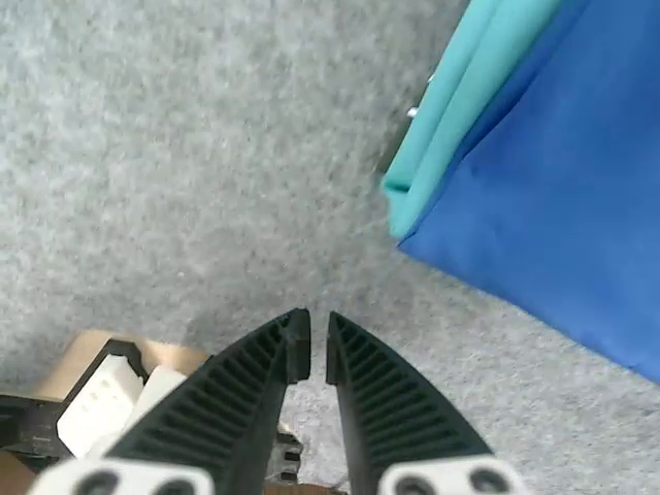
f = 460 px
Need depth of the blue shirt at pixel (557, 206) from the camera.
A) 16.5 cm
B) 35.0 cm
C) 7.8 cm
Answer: A
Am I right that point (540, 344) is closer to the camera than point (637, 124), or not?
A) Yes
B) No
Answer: B
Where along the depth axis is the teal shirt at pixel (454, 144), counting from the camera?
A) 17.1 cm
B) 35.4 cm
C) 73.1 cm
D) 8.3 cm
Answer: A
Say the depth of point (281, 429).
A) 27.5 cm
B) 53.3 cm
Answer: A
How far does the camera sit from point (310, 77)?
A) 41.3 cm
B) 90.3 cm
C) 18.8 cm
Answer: C
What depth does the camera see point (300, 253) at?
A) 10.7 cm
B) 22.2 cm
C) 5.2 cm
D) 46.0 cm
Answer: B
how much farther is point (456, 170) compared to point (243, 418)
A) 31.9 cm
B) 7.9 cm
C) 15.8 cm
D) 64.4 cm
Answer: B
